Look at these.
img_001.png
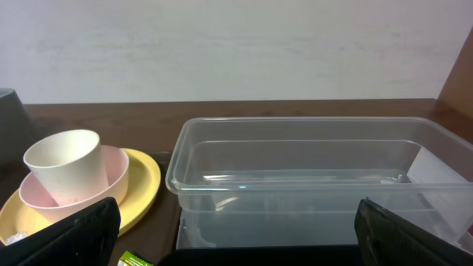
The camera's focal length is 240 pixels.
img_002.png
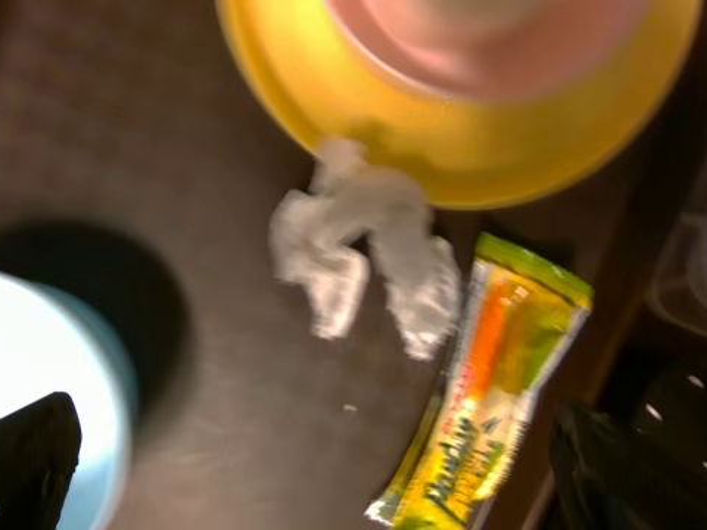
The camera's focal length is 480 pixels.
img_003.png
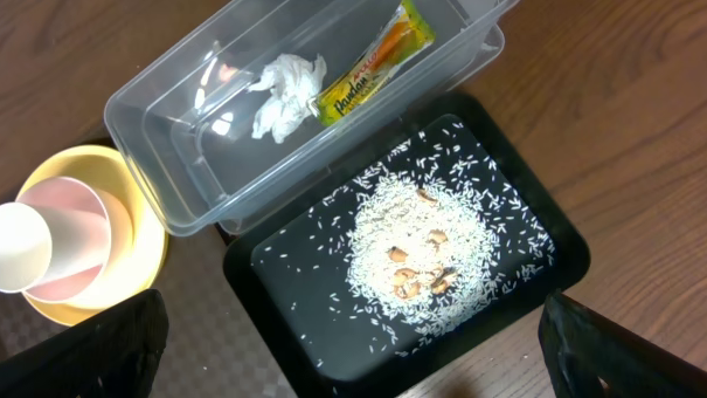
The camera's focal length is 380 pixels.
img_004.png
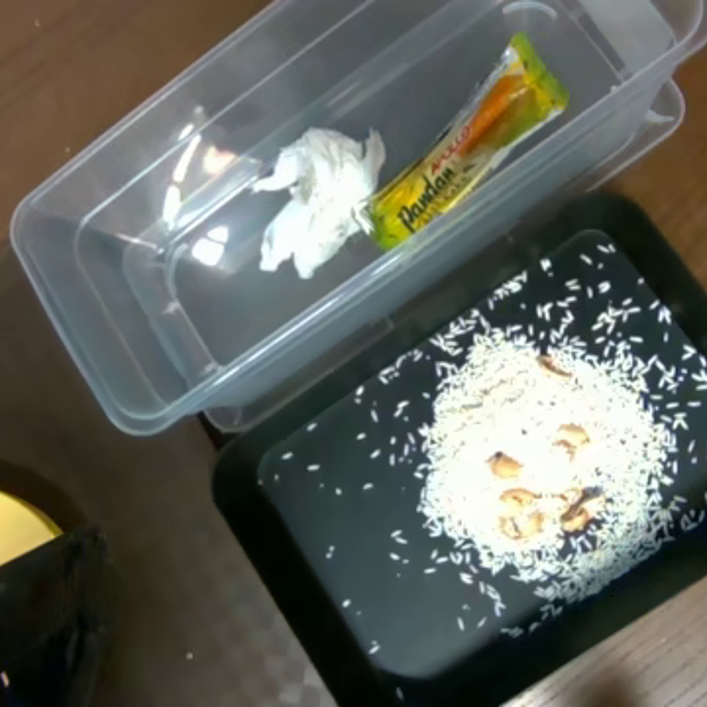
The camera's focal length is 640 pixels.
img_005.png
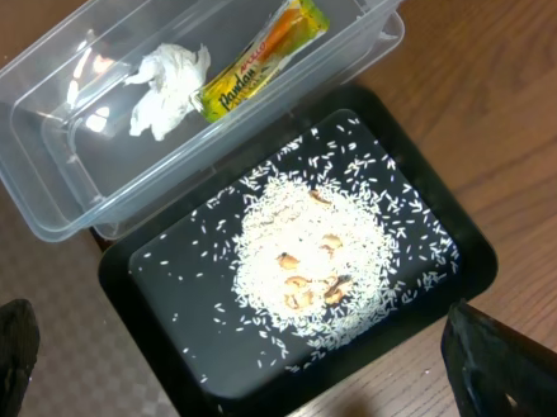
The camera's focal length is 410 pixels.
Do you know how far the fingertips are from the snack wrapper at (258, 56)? Approx. 11.4 inches
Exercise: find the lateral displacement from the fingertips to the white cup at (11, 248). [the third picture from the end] Left by 12.0 inches
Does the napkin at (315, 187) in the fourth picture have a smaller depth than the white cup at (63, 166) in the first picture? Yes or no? No
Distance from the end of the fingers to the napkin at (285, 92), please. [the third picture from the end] Approx. 11.4 inches
